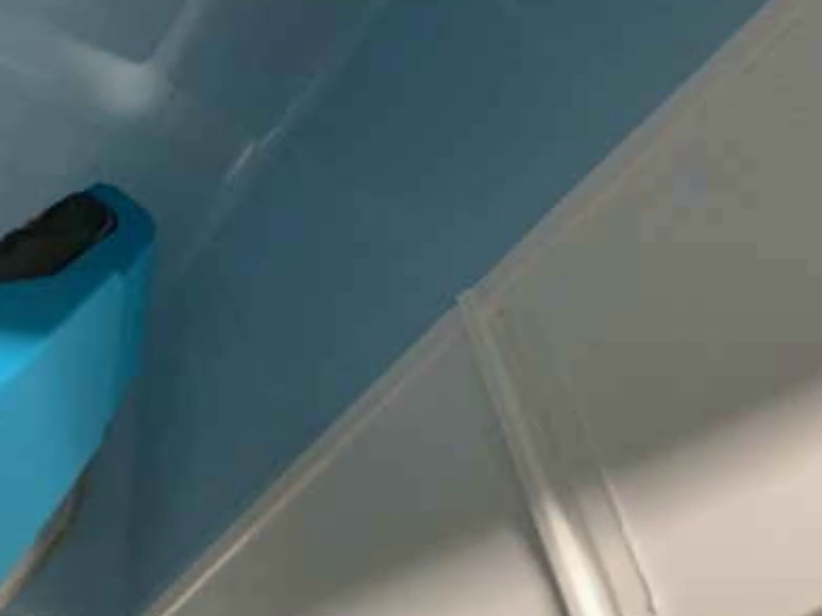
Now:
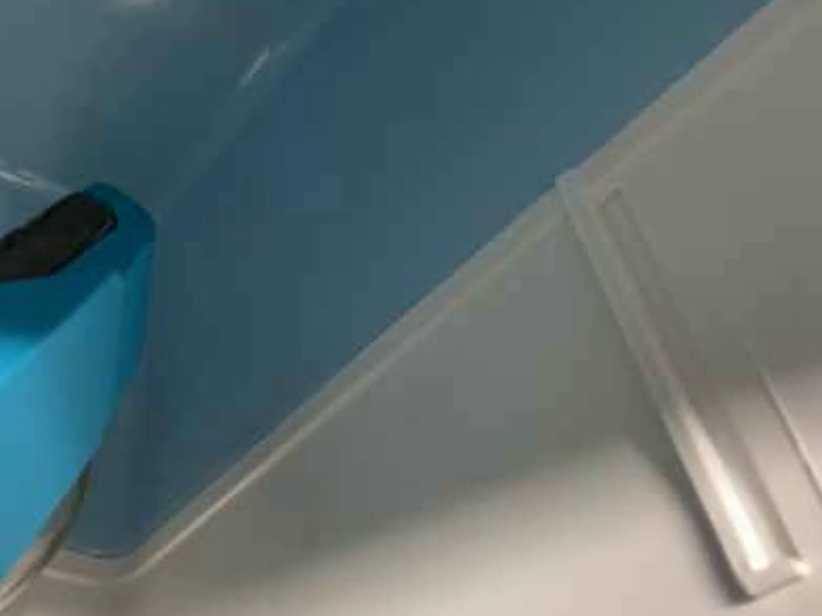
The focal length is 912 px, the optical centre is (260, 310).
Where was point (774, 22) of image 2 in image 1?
[611, 171]
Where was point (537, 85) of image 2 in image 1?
[445, 211]
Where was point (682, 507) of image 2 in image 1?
[544, 580]
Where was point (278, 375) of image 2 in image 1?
[248, 463]
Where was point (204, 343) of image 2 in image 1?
[188, 432]
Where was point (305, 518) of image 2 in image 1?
[269, 594]
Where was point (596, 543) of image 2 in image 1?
[485, 612]
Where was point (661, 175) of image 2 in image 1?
[532, 296]
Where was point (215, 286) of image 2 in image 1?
[197, 380]
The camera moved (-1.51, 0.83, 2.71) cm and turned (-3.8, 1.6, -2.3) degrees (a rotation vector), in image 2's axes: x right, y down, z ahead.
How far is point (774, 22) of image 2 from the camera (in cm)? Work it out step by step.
In image 1: (611, 171)
Lens distortion: small
Without the rotation = (611, 171) rotated by (3.8, -1.6, 2.3) degrees = (593, 124)
Disparity in x = 593 - 774 = -181 px
Pixels from centre = 593 - 260 = 333 px
Depth = (focal length * move right - pixels from centre * move ahead) / disparity = (912 * (-1.51) - 333 * 2.71) / (-181) = (-1377.12 - 902.43) / (-181) = -2279.55 / (-181) = 12.6 cm
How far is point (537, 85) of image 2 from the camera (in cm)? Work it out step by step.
In image 1: (445, 211)
Lens distortion: small
Without the rotation = (445, 211) rotated by (3.8, -1.6, 2.3) degrees = (425, 157)
Disparity in x = 425 - 537 = -112 px
Pixels from centre = 425 - 260 = 165 px
Depth = (focal length * move right - pixels from centre * move ahead) / disparity = (912 * (-1.51) - 165 * 2.71) / (-112) = (-1377.12 - 447.15) / (-112) = -1824.27 / (-112) = 16.3 cm
